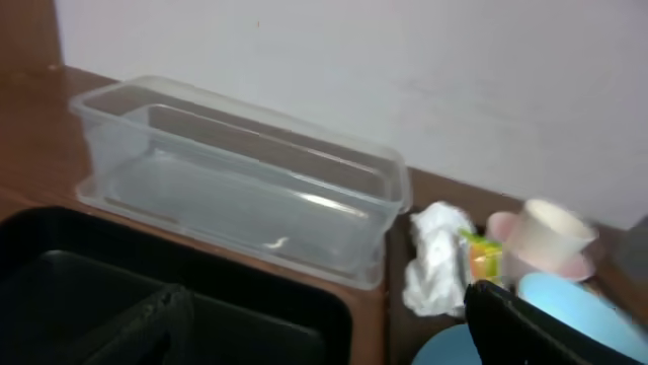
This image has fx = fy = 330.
line length the shallow black tray located at column 84, row 267 to the container located at column 230, row 173 = 14.2cm
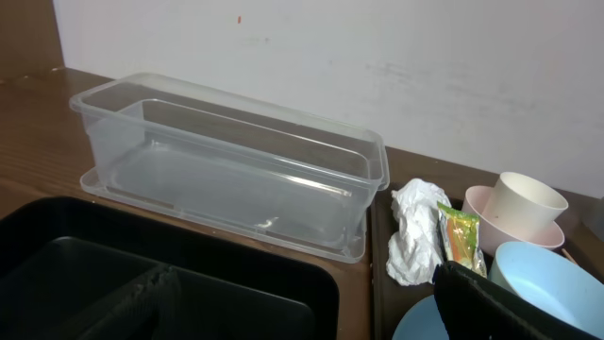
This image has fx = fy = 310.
line length the container located at column 212, row 157 to the white napkin located at column 413, row 248 = 23.0cm
